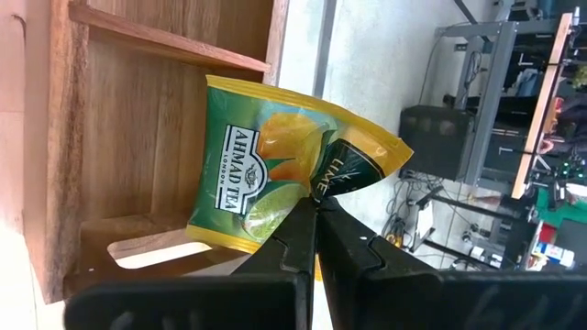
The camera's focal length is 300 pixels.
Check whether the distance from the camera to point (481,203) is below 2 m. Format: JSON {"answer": false}
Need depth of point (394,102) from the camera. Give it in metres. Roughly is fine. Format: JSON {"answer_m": 2.1}
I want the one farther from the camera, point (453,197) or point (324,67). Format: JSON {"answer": "point (453,197)"}
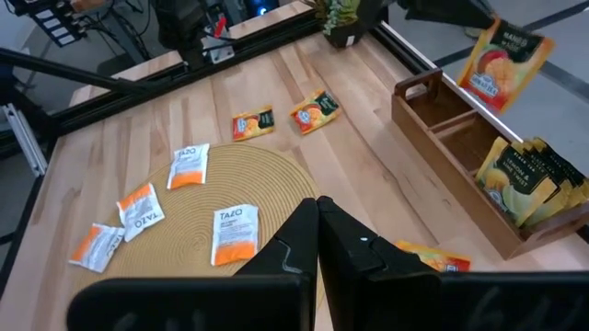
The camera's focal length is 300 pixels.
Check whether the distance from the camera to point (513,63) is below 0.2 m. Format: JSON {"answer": false}
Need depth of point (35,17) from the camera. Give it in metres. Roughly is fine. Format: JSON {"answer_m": 1.4}
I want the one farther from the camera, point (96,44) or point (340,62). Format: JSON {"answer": "point (96,44)"}
